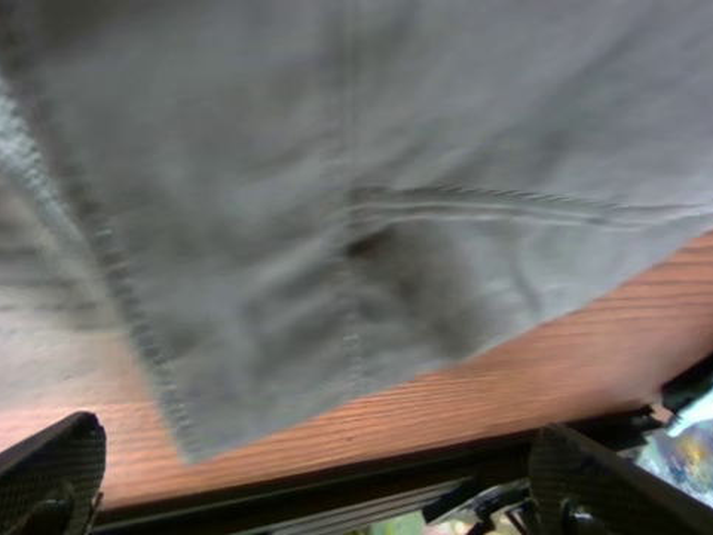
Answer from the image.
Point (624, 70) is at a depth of 10.2 cm.
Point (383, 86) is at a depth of 8.2 cm.
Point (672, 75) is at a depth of 10.9 cm.
